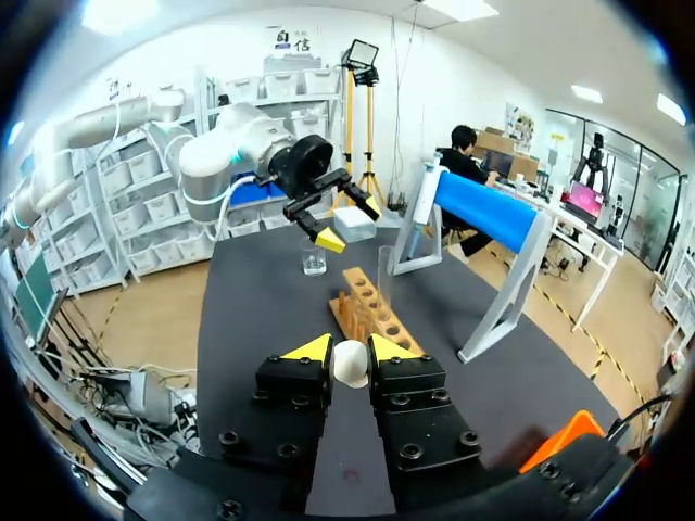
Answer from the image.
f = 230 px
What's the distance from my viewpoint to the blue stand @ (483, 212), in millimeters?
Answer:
324 millimeters
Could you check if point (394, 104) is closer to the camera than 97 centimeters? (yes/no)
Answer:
no
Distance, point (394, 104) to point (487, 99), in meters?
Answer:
1.838 meters
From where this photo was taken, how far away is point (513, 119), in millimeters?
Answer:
2921 millimeters
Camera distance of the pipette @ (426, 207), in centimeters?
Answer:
42.6 centimeters
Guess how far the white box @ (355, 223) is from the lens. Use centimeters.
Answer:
68.1 centimeters
